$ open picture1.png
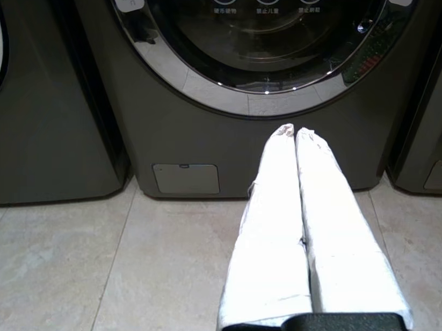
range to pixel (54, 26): 26.7in
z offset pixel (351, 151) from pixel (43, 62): 4.7in
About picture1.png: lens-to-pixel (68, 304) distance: 32.3in
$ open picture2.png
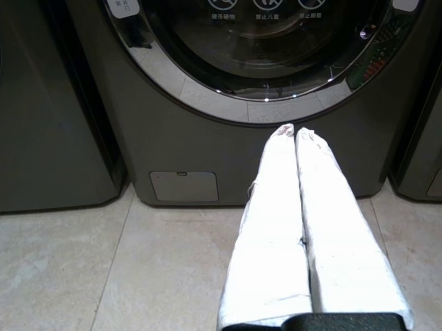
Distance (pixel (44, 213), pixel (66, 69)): 17.7in
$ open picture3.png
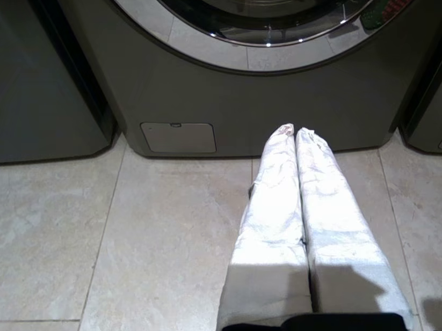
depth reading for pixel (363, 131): 31.8in
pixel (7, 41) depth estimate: 25.4in
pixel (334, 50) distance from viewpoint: 23.8in
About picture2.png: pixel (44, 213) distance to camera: 39.2in
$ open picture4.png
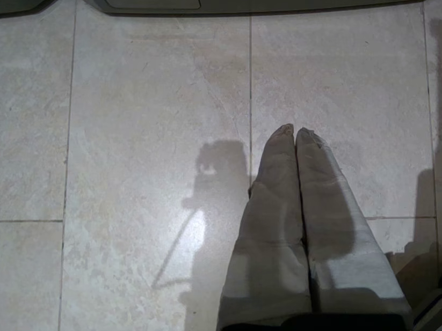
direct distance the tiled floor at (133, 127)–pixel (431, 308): 21.6in
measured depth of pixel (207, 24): 26.4in
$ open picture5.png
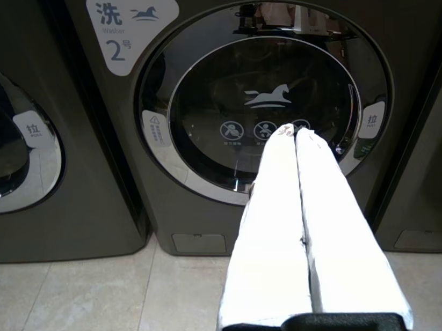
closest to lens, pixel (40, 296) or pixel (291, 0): pixel (291, 0)
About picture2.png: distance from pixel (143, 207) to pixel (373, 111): 25.1in
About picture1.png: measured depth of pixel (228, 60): 27.1in
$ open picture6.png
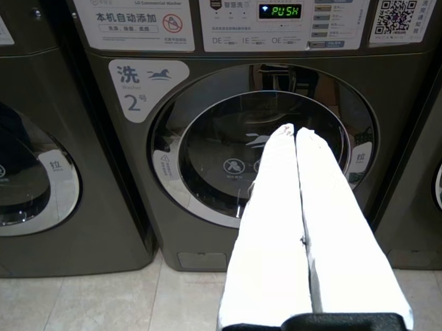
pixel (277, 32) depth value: 23.3in
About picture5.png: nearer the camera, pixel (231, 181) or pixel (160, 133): pixel (160, 133)
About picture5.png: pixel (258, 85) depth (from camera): 27.5in
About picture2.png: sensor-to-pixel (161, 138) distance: 31.1in
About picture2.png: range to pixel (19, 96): 29.0in
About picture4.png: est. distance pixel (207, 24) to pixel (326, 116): 11.1in
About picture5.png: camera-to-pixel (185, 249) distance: 45.5in
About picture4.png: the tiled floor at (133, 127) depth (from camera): 26.3in
